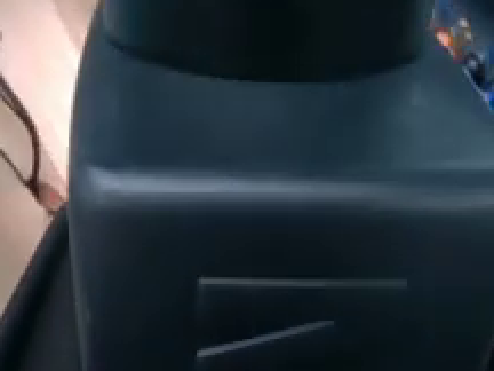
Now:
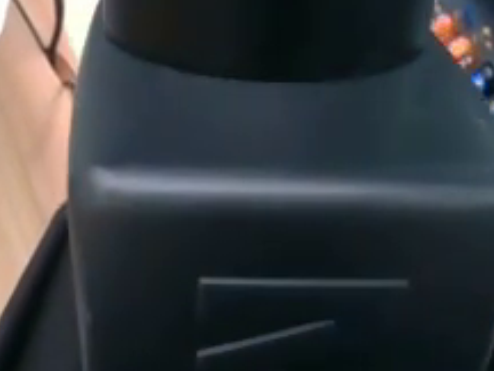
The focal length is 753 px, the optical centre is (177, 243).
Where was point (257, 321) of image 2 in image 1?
on the gripper
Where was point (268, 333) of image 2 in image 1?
on the gripper
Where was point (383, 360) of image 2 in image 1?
on the gripper
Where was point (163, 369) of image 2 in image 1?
on the gripper
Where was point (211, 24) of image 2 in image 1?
on the gripper
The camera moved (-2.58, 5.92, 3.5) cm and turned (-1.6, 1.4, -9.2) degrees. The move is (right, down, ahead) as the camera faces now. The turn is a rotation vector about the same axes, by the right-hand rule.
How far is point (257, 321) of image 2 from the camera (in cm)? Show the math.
In image 1: it moves with the camera, so can't triangulate
Estimated depth: about 6.2 cm
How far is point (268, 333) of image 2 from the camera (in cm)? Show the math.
In image 1: it moves with the camera, so can't triangulate
Estimated depth: about 6.2 cm
